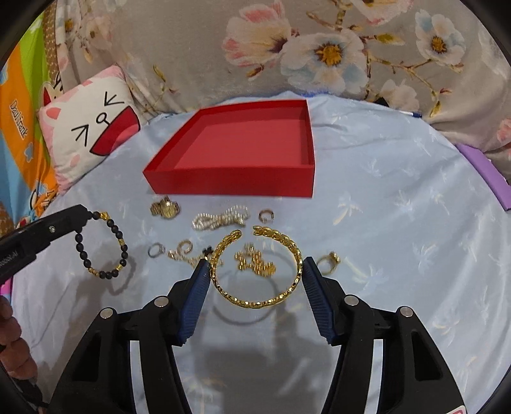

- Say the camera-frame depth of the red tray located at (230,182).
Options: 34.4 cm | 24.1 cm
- 24.1 cm
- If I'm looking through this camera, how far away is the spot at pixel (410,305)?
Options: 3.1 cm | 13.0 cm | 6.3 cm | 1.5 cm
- 13.0 cm
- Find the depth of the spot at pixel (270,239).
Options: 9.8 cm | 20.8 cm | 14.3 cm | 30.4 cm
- 20.8 cm
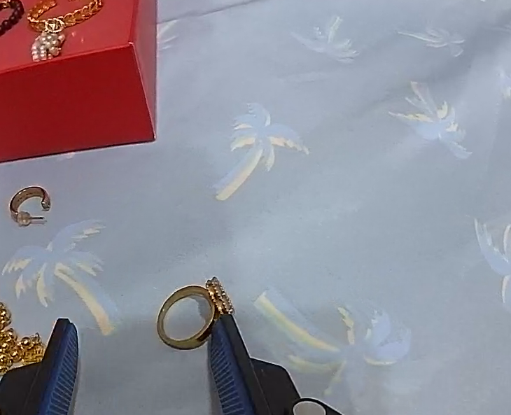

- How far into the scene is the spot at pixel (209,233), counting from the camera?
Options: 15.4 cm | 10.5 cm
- 15.4 cm
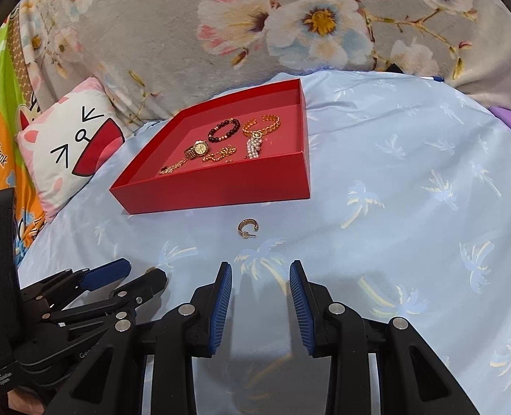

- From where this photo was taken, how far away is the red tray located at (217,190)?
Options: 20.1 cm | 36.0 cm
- 20.1 cm
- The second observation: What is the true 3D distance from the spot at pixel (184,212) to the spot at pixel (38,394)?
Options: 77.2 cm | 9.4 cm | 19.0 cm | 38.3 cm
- 9.4 cm
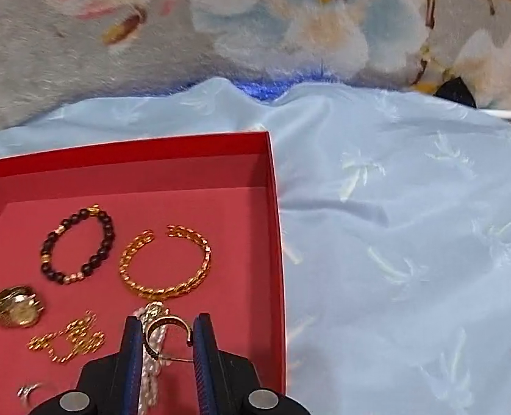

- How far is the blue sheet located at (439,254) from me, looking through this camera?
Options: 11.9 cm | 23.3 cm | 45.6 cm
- 23.3 cm
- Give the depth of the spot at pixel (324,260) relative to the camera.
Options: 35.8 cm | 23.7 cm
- 23.7 cm
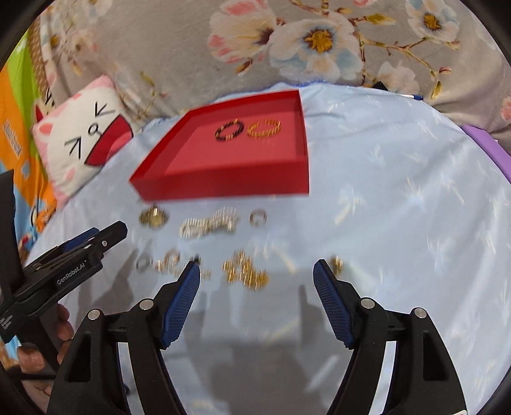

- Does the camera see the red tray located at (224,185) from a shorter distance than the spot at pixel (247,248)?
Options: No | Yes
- No
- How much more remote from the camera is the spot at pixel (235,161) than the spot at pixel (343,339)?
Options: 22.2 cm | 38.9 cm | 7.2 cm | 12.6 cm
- 22.2 cm
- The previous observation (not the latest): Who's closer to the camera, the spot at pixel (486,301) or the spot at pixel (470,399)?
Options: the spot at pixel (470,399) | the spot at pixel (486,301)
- the spot at pixel (470,399)
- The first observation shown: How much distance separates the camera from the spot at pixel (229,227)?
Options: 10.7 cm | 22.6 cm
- 22.6 cm
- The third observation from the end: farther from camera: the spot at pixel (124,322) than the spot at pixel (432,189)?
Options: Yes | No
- No
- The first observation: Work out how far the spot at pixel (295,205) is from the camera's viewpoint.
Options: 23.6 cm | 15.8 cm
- 23.6 cm
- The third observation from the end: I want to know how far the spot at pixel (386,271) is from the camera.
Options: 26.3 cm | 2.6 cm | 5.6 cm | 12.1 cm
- 12.1 cm
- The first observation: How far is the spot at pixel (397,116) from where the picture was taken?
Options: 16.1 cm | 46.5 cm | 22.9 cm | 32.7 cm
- 32.7 cm
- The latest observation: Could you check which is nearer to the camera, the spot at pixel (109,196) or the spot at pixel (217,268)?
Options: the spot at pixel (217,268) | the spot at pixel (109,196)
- the spot at pixel (217,268)
